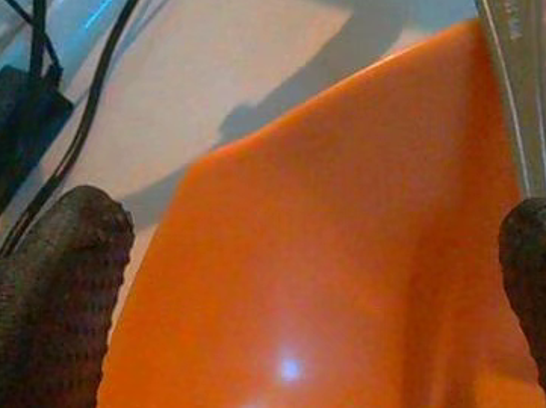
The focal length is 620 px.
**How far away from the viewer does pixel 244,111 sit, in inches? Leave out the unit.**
11.2

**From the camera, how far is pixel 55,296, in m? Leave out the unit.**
0.074

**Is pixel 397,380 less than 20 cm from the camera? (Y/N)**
Y

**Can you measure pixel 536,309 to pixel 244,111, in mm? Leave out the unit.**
208

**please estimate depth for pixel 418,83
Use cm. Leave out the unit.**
13.7

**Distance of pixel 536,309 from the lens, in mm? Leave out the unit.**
91

